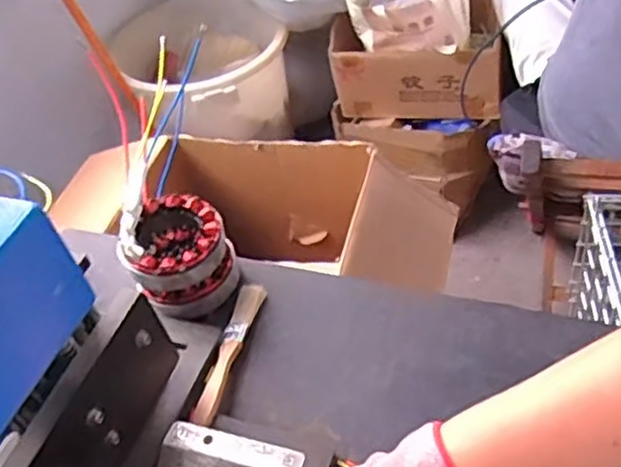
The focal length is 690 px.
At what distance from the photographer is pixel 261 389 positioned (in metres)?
0.584

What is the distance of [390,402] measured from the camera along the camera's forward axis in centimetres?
55.6

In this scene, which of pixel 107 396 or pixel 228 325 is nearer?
pixel 107 396

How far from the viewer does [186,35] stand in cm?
171.9

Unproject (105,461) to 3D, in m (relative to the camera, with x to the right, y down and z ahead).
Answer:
(-0.134, 0.150, 0.495)

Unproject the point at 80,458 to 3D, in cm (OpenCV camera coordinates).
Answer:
(-14.3, 14.1, 47.2)

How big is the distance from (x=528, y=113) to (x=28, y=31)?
98.4 cm

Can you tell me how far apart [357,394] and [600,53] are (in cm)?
56.9

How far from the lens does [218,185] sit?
1314 millimetres

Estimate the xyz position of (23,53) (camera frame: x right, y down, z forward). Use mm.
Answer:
(-552, -352, 1381)

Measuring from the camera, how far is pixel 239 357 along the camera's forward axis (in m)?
0.604

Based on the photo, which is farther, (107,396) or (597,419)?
(107,396)

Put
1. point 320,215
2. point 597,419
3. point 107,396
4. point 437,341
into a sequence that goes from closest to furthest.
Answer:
point 597,419
point 107,396
point 437,341
point 320,215

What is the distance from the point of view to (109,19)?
1676 mm

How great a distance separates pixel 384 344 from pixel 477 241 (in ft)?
3.448

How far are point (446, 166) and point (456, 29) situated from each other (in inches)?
12.25

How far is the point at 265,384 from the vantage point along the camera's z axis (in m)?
0.586

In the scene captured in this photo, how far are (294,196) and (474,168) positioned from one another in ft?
1.469

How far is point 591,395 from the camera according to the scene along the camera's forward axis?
1.016ft

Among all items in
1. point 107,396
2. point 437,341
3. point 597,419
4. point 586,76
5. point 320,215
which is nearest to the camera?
point 597,419

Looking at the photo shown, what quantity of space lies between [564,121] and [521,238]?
0.629 m

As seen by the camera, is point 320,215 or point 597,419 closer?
point 597,419

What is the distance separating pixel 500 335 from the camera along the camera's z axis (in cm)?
56.9
